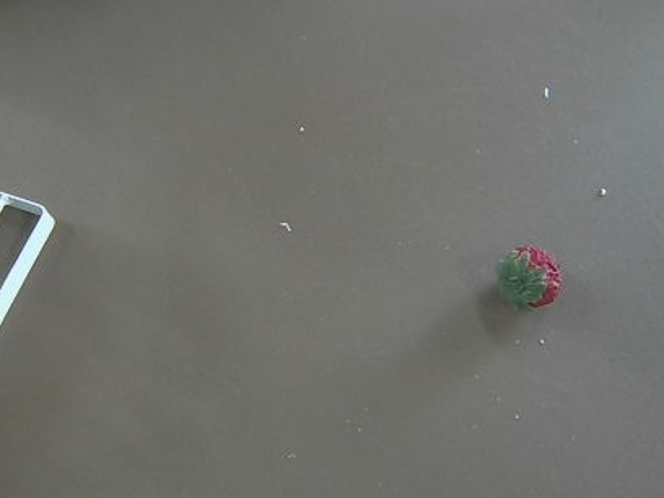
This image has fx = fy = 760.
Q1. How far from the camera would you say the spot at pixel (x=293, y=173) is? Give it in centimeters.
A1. ~43.1 centimeters.

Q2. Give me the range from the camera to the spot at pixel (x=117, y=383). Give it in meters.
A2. ~0.383 meters.

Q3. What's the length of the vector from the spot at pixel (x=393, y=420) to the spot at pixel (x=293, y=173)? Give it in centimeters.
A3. ~15.0 centimeters.

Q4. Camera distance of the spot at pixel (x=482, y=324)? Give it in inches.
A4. ~15.4 inches.

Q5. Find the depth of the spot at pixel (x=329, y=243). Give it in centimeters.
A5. ~41.3 centimeters.

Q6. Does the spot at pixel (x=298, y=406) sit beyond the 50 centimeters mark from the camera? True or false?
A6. False.

